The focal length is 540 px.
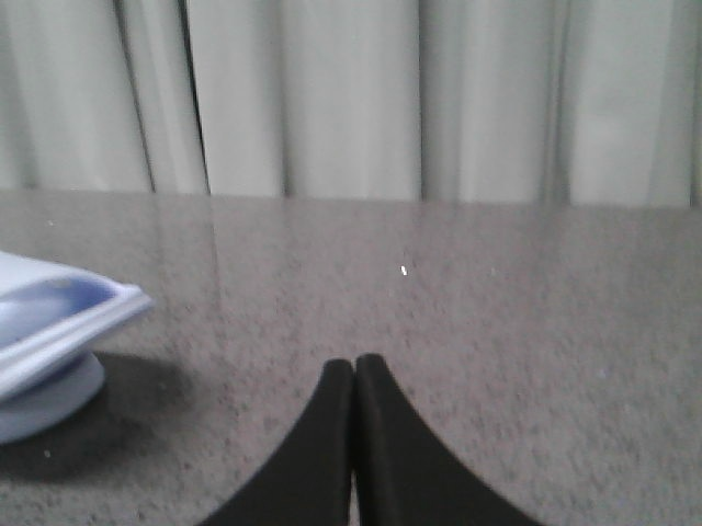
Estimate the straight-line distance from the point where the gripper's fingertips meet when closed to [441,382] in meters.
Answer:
0.200

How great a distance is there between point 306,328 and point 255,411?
0.090 metres

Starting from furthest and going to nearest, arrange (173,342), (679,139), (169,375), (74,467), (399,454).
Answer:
(679,139)
(173,342)
(169,375)
(74,467)
(399,454)

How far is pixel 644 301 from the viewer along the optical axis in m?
0.397

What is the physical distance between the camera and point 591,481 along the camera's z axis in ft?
0.777

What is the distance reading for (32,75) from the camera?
0.675 m

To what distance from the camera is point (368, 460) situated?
0.267 ft

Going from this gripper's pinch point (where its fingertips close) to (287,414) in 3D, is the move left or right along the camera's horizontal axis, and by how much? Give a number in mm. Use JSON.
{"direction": "left", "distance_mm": 36}

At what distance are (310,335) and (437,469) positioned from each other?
287 mm

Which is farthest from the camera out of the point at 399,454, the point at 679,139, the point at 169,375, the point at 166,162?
the point at 166,162

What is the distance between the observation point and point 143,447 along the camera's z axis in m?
0.260

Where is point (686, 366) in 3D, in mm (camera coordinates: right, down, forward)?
(195, 68, 319)

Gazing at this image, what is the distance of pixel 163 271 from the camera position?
456 mm

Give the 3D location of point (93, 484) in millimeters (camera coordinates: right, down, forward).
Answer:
(-115, 103, 238)

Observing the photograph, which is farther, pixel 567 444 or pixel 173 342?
pixel 173 342

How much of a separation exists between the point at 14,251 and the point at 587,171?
592 mm

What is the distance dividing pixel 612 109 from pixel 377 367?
572 mm

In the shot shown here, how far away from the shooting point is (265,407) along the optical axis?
287 mm

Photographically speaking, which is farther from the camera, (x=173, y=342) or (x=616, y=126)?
(x=616, y=126)

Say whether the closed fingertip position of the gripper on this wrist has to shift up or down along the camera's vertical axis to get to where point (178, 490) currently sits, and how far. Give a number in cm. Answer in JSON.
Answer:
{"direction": "down", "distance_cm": 7.2}

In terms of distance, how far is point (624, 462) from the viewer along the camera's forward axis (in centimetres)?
24.7

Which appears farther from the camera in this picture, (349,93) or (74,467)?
(349,93)

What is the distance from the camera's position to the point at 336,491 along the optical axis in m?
0.068

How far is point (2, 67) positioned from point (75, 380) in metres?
0.578

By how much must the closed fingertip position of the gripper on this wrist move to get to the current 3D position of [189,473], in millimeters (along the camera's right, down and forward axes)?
(-75, 68, 126)

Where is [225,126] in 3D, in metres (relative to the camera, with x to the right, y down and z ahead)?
(-0.153, -0.148, 0.638)

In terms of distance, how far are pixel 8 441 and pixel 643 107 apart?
614 mm
